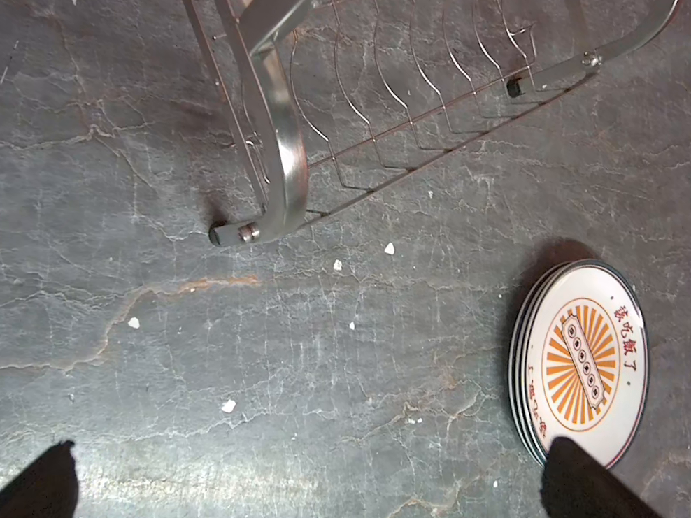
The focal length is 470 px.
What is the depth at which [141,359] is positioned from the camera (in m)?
0.283

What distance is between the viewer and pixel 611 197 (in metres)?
0.523

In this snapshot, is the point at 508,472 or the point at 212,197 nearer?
the point at 212,197

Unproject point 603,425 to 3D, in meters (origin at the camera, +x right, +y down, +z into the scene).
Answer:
(0.240, 0.142, 0.486)

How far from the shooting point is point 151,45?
10.82 inches

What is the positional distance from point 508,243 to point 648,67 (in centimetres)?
30.9

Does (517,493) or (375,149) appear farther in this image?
(517,493)

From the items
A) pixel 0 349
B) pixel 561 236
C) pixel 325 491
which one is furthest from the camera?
pixel 561 236

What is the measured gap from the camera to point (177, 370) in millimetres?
294

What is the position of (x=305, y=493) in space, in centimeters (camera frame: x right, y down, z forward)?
(-2.9, 14.8, 34.3)

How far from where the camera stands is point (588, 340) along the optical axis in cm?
47.4

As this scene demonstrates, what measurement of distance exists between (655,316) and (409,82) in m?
0.394

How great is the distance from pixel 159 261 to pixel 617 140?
494 millimetres

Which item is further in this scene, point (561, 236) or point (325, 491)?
point (561, 236)

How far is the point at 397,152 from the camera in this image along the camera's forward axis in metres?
0.376

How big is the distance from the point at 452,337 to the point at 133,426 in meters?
0.250

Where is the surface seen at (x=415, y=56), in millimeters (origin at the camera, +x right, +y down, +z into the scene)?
(57, -159, 383)

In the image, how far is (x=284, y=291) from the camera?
32.9 cm

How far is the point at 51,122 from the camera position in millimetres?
250

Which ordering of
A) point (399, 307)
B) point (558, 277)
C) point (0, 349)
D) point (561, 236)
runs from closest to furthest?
point (0, 349), point (399, 307), point (558, 277), point (561, 236)

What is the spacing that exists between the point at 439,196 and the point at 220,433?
238mm

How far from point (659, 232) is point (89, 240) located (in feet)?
1.937

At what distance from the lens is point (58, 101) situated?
25.1 centimetres
